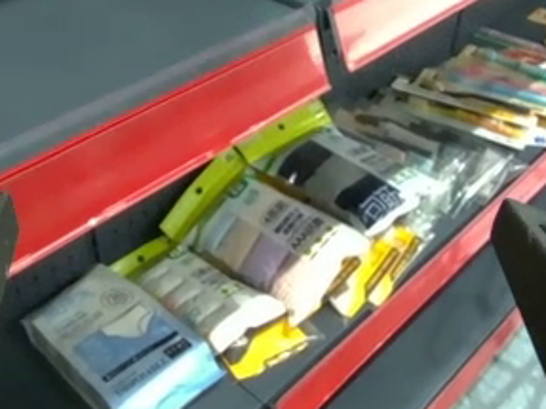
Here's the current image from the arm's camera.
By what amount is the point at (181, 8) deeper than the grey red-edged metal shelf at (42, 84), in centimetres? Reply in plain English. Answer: My estimate is 7.6 centimeters.
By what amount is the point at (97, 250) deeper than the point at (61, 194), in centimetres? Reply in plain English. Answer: My estimate is 51.3 centimeters.
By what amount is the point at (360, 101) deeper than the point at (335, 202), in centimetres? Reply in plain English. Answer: My estimate is 28.0 centimeters.
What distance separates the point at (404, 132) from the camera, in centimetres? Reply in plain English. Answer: The depth is 95.2 centimeters.
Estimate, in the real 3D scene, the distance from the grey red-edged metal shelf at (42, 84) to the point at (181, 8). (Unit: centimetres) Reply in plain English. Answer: approx 11.0 centimeters
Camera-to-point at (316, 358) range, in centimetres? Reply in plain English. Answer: It's roughly 68.8 centimeters from the lens.
